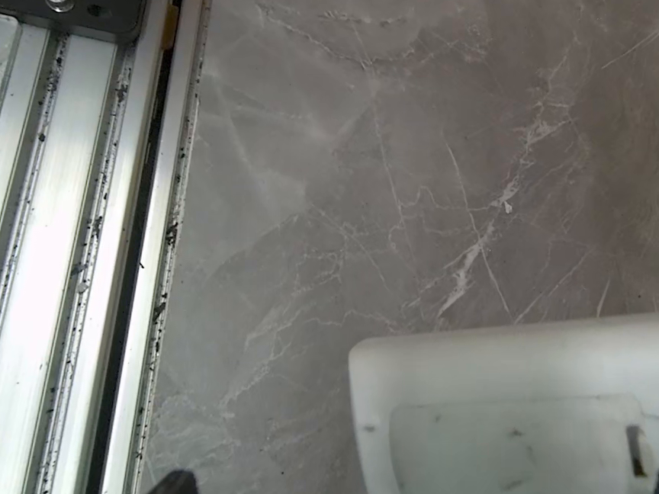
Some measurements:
the battery cover at [511, 455] depth ... 11.7 centimetres.
distance camera to the point at [435, 93] ... 33.4 centimetres.
the point at [348, 306] distance to camera ... 29.3 centimetres.
the point at [411, 140] depth ... 32.3 centimetres.
the point at [168, 386] camera range ... 26.7 centimetres.
the point at [247, 176] z-depth ... 29.5 centimetres.
